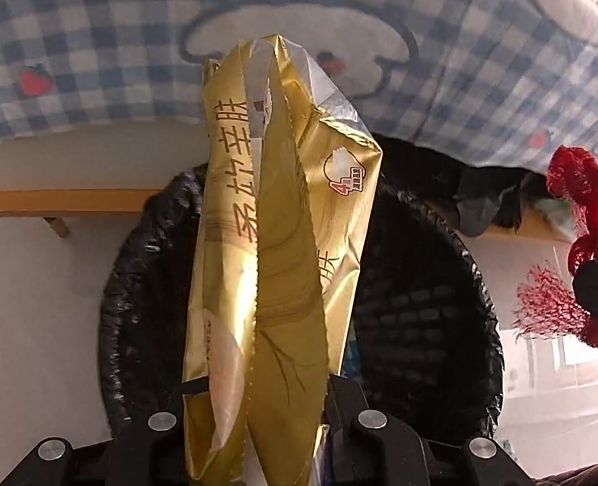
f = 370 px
(1) How far is pixel (175, 416) away from pixel (405, 340)?
A. 93 cm B. 30 cm C. 164 cm D. 52 cm
Solution: B
(2) Work out how far pixel (117, 315) is from pixel (61, 5).
A. 18 cm B. 34 cm
Solution: A
(3) I'm trying to tell which is farther from the camera, pixel (61, 5) or pixel (374, 368).
A. pixel (374, 368) B. pixel (61, 5)
Solution: A
(4) distance camera pixel (175, 416)
A. 7 cm B. 4 cm C. 14 cm
Solution: A
(5) distance from pixel (463, 136) to pixel (374, 368)?
A. 25 cm B. 9 cm C. 5 cm D. 15 cm
Solution: A
(6) what depth is pixel (117, 315) at
A. 20 cm B. 13 cm
Solution: A
(7) whether pixel (405, 340) is farther from the viewer than pixel (463, 136)
A. Yes B. No
Solution: A
(8) is pixel (217, 218) closer than 10 cm to the camera
A. No B. Yes
Solution: B
